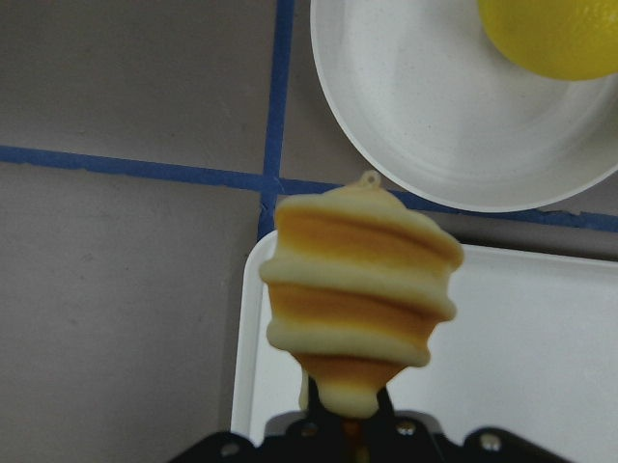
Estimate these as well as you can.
quick q: the surface at (579, 159) farther from cam than the surface at (338, 353)?
a: Yes
b: No
a
Quick one: depth of the surface at (193, 285)?
a: 58.3 centimeters
b: 28.6 centimeters
b
Find out if the surface at (363, 100) is farther than 50 centimeters from the camera
a: No
b: Yes
a
Camera-to-surface at (40, 267) range?
a: 28.7 centimeters
b: 18.2 centimeters
a
Estimate the camera's range to the surface at (522, 332).
a: 28.1 centimeters
b: 49.7 centimeters
a
From the surface at (579, 159), how far is the surface at (193, 285)?
a: 101.4 centimeters
b: 49.0 centimeters
c: 23.7 centimeters
d: 11.5 centimeters
c
Where along the depth axis is the surface at (223, 151), counting from the camera?
a: 27.0 centimeters
b: 39.2 centimeters
a
Taking depth into account, what's the distance between the surface at (522, 332) and the surface at (338, 353)?
a: 40.7 centimeters
b: 20.8 centimeters
c: 10.7 centimeters
b
